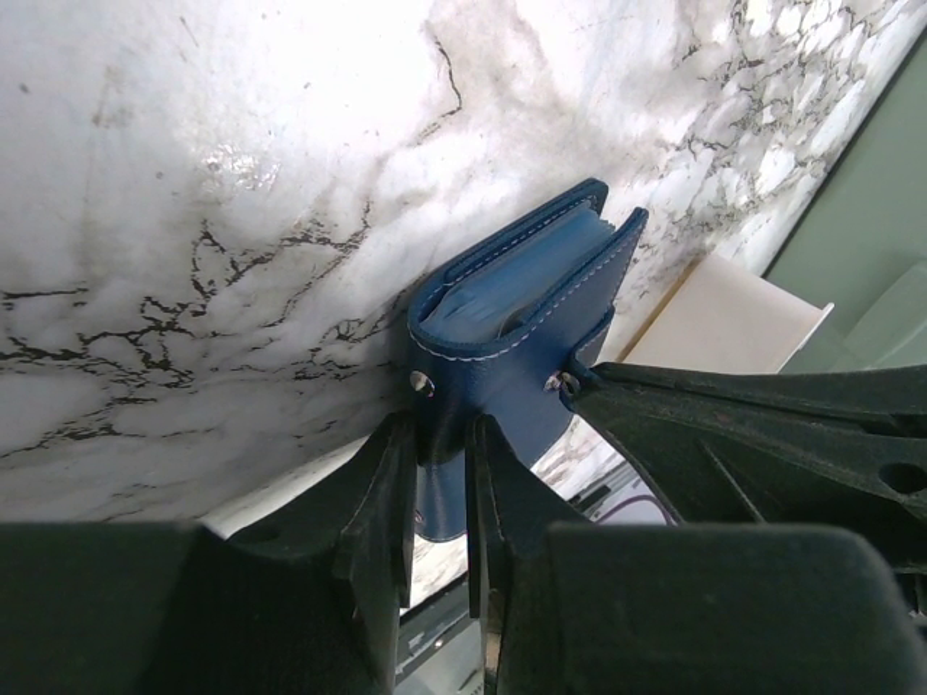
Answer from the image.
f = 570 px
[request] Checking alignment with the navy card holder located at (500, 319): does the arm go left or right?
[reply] right
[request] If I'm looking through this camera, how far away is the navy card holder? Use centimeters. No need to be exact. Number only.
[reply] 12
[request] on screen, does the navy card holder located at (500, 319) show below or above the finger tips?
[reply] above
